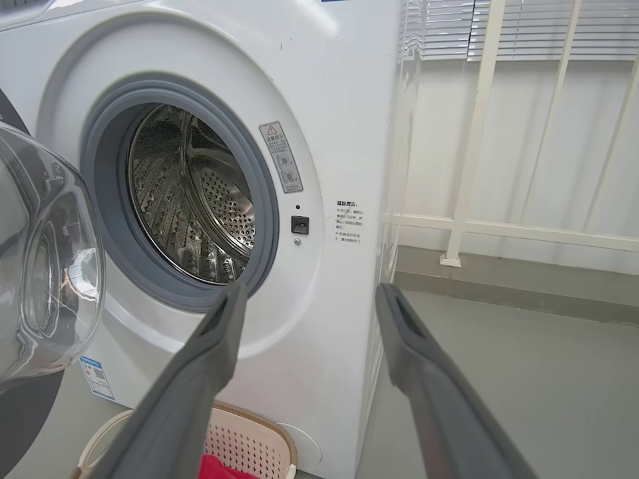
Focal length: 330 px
Work out whether the surface at (x=439, y=303) or the surface at (x=288, y=304) is the more distant one. Answer: the surface at (x=439, y=303)
Let me know the depth of the surface at (x=450, y=255). Don't use digits. Answer: one hundred thirty-two centimetres
The surface at (x=257, y=374) vs the surface at (x=540, y=247): is the first one farther from the camera? (Y/N) Answer: N
Tell me: the surface at (x=425, y=112) or the surface at (x=337, y=52), which is nearer the camera? Answer: the surface at (x=337, y=52)
Between the surface at (x=439, y=303) and the surface at (x=337, y=52), what's the distance? Don't use digits. Answer: one hundred eight centimetres
If you stretched a string from the surface at (x=450, y=255) straight to the surface at (x=425, y=112), how long would it be? Don't use digits. Answer: fifty-seven centimetres
